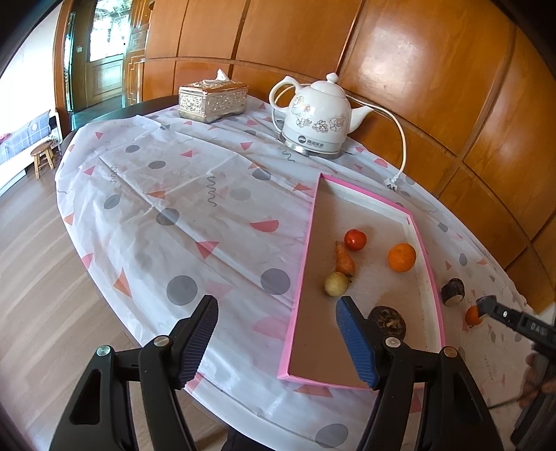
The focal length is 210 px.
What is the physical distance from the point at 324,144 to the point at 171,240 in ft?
1.18

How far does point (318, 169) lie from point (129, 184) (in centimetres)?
31.8

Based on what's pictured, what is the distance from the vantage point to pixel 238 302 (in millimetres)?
188

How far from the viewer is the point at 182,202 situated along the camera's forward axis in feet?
0.84

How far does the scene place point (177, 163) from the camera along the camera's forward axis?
12.44 inches

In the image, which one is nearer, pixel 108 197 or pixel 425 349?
pixel 425 349

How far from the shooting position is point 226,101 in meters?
0.45

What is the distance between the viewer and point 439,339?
6.85 inches

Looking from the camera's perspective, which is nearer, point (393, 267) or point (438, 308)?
point (438, 308)

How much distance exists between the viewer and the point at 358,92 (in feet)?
1.37

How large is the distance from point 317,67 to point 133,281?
2.059 feet

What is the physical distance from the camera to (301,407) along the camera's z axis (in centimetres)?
14.0

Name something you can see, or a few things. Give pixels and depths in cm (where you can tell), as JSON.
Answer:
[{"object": "tomato", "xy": [355, 239], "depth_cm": 25.2}, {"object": "dark round fruit", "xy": [387, 319], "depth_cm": 17.9}, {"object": "pale round fruit", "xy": [336, 283], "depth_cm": 20.0}, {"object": "tissue box", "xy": [213, 99], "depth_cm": 41.5}, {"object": "white kettle", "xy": [318, 118], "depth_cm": 37.3}, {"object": "wooden floor", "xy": [35, 278]}]

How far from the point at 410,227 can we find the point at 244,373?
332 millimetres

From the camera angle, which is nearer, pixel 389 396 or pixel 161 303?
pixel 389 396

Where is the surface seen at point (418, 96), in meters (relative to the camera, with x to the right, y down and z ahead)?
(0.339, -0.348, 0.336)

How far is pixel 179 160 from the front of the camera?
322mm

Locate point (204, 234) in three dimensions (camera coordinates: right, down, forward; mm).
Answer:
(-80, -8, 230)
